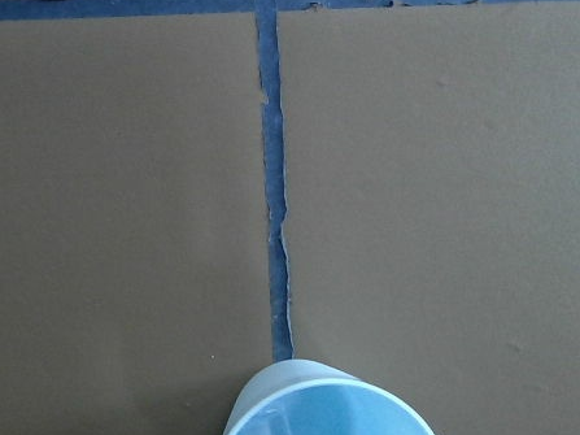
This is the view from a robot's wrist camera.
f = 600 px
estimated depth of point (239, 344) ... 265 millimeters
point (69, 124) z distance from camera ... 259 millimeters
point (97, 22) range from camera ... 262 millimeters
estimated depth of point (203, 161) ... 266 millimeters
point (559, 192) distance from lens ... 284 millimeters
